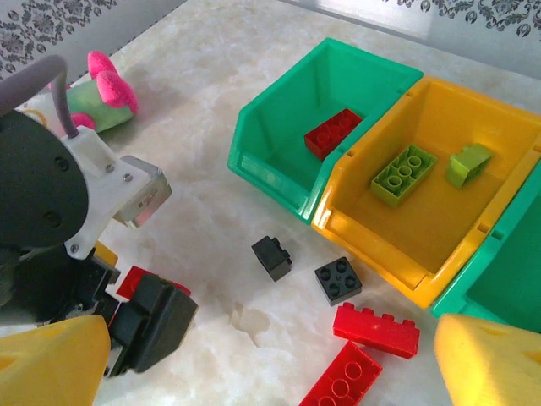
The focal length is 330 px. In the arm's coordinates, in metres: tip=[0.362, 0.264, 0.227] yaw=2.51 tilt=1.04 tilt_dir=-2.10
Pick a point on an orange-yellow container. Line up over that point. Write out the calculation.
Orange-yellow container: at (418, 243)
Spot straight below the gripper: (318, 390)
Error right in the picture ≈ 0.102 m
Error up in the picture ≈ 0.121 m
Picture right, in the arm's axes = (cos(yaw), sin(yaw)) = (cos(2.51), sin(2.51)) = (-0.807, 0.590)
Picture up, in the arm's axes = (-sin(yaw), cos(yaw)) = (-0.590, -0.807)
Move = error right × picture right + error up × picture up = 0.102 × (-0.807, 0.590) + 0.121 × (-0.590, -0.807) = (-0.154, -0.037) m
Goal = tip + move = (0.362, 0.264) + (-0.154, -0.037) = (0.208, 0.227) m
Distance to move = √((-0.154)² + (-0.037)²) = 0.158 m
Lined up before moving (within 0.02 m)? 0.158 ≥ 0.02, so no
